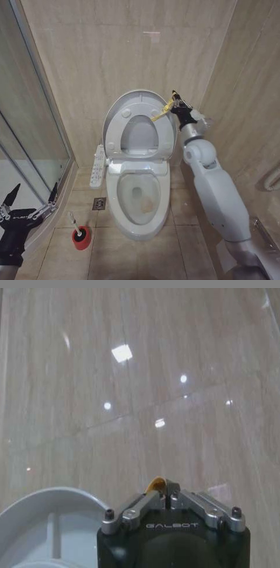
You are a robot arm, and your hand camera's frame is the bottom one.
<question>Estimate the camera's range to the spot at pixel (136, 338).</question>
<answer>Around 82.3cm</answer>
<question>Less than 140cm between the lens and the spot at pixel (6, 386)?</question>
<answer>Yes</answer>
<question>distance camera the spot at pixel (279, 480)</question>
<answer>Around 56.8cm</answer>
